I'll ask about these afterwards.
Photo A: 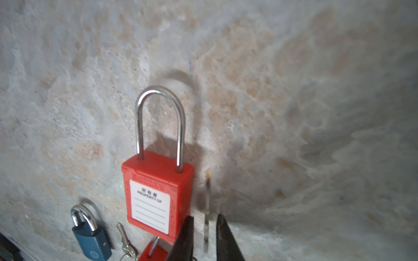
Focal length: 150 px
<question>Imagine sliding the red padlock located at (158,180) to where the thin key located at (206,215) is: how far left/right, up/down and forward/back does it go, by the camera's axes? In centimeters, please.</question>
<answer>2.7 centimeters right, 2.8 centimeters down, 2.4 centimeters forward.</answer>
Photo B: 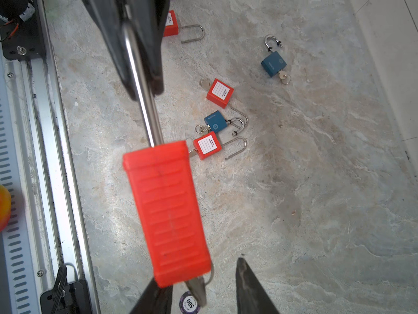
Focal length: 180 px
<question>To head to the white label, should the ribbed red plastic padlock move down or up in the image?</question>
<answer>Up.</answer>
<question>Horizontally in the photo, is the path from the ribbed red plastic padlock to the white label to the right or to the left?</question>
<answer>Right.</answer>
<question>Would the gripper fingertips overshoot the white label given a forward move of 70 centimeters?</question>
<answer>Yes.</answer>
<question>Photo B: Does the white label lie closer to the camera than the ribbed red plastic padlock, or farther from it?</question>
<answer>Farther.</answer>
